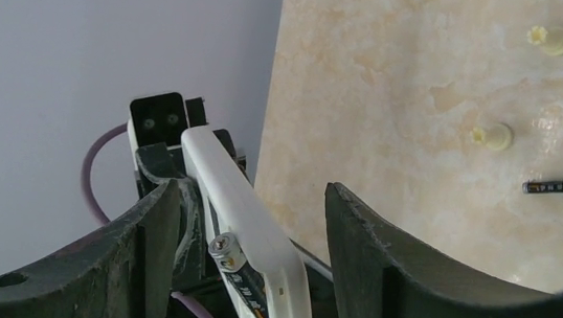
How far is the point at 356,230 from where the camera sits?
0.103m

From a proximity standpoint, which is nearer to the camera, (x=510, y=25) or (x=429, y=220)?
(x=510, y=25)

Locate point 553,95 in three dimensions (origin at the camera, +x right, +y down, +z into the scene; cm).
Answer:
(22.5, -5.3, 37.8)

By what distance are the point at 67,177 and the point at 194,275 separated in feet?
1.538

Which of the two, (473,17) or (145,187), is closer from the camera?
(145,187)

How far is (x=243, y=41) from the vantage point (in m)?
0.738

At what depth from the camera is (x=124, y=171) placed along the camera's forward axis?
68.6 centimetres

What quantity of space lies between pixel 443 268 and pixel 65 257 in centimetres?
7.0

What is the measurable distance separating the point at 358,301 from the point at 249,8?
2.266ft

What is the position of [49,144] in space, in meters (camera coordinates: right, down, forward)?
(-0.323, -0.020, 0.616)

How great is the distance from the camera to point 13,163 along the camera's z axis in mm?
597

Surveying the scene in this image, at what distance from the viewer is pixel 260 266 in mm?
145

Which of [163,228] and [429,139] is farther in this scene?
[429,139]

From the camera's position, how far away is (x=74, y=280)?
0.070 m

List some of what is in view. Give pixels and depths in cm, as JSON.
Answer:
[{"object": "remote", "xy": [260, 224], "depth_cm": 15.9}]

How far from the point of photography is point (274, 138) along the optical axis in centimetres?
71.2

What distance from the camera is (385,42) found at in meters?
0.527

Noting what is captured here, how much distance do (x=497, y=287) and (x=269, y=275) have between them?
0.081 m
